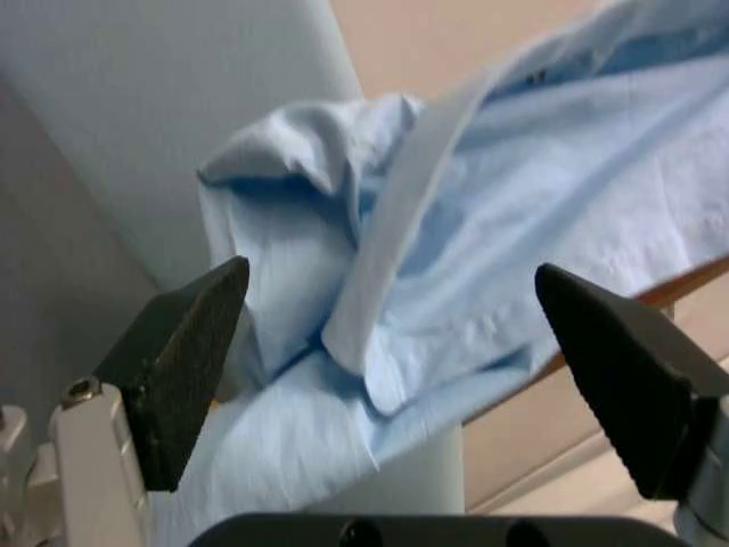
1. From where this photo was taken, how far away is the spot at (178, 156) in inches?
19.5 inches
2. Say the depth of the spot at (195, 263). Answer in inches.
21.8 inches
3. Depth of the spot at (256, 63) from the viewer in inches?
18.6 inches
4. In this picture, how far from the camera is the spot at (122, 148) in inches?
18.8 inches
